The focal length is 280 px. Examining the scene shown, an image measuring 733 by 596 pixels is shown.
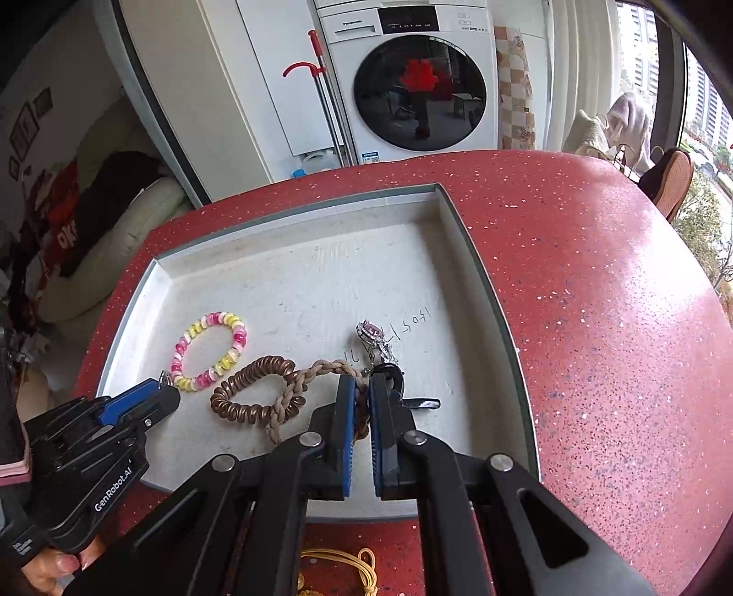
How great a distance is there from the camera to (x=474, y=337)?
15.2 centimetres

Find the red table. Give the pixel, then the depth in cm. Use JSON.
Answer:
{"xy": [595, 298], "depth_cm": 15.0}

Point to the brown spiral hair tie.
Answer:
(249,389)

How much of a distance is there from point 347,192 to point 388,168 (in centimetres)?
6.5

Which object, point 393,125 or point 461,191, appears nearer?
point 461,191

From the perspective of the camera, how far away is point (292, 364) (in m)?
0.154

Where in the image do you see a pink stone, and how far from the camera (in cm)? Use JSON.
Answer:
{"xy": [372, 330], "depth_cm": 15.8}

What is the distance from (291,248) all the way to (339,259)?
0.170 ft

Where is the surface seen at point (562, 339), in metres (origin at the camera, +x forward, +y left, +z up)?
(0.142, -0.127, -0.016)

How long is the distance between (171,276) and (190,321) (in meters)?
0.085

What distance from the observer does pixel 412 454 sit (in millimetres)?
68

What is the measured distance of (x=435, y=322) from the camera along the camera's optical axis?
0.542 feet

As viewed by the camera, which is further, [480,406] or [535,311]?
[535,311]

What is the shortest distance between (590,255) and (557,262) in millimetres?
40

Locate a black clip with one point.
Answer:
(412, 401)

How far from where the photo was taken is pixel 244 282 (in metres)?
0.226

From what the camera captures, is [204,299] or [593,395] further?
[204,299]

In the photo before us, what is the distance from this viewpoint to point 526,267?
0.587ft

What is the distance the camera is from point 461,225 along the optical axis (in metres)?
0.166

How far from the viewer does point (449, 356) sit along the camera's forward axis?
0.495 ft

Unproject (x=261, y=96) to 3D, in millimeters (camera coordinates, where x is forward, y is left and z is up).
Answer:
(750, 352, 784)
